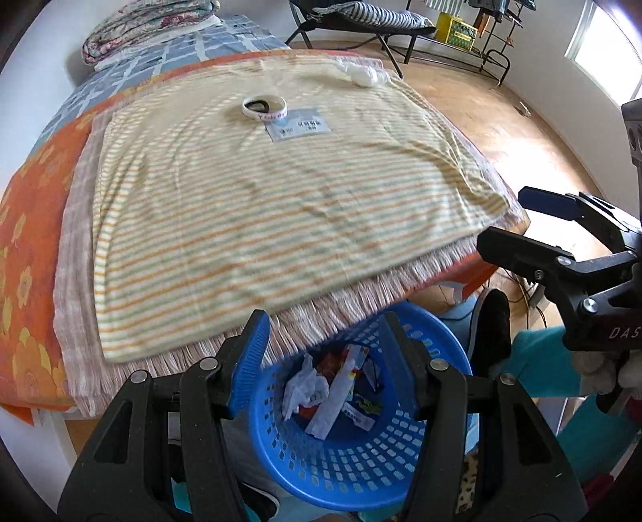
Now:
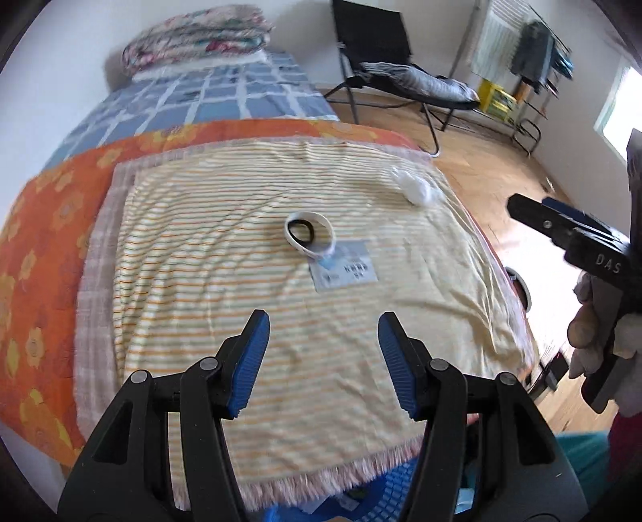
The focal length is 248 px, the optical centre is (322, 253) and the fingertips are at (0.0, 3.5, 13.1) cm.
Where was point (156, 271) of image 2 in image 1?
[132, 161]
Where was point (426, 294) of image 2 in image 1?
[382, 140]
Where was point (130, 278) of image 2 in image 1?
[109, 177]
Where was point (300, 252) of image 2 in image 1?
[256, 119]
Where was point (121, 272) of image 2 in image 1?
[102, 175]
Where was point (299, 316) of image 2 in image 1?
[258, 159]
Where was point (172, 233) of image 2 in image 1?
[146, 135]
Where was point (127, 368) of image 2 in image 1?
[101, 239]
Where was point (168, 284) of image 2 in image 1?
[142, 166]
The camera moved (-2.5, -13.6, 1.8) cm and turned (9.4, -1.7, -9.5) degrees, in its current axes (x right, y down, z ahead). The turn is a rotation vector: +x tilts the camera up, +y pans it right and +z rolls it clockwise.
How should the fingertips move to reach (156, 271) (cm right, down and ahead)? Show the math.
Match in image 1: (132, 161)
Lens distortion: too large to triangulate
Depth ≈ 24.0 cm
Right of the camera ≈ -19.1 cm
Down from the camera ≈ 2.1 cm
Offset = (right, down, depth) − fingertips = (-19.1, 2.1, 24.0) − (0.0, 3.5, 13.1) = (-19.1, -1.4, 10.9) cm
Between the fingers? no
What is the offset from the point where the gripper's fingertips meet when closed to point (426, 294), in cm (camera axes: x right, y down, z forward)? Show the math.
Match in image 1: (382, 140)
Lens distortion: too large to triangulate
Depth ≈ 29.7 cm
Right of the camera ≈ 13.4 cm
Down from the camera ≈ 5.3 cm
Offset = (right, down, depth) − fingertips = (13.4, 5.3, 29.7) − (0.0, 3.5, 13.1) = (13.4, 1.8, 16.6) cm
Between the fingers? no
